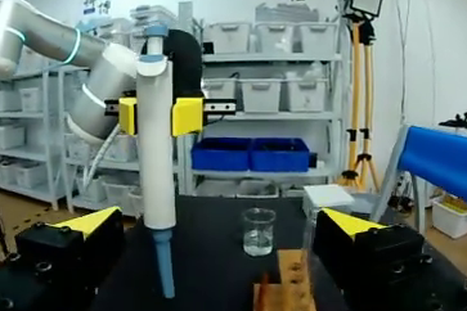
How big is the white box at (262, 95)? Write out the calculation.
Real size ~ 24.7 cm
Opposite edges: (243, 95), (279, 95)
Size in the image = 279 - 243 = 36 px
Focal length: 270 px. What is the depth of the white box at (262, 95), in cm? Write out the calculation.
Depth = focal length * real size / size in the image = 270 * 24.7 / 36 = 185.2 cm
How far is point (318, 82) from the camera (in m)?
1.764
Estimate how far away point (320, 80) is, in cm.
174.6
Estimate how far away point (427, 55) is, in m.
2.178
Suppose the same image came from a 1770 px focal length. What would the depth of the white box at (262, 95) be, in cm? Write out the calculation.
Depth = focal length * real size / size in the image = 1770 * 24.7 / 36 = 1214.4 cm
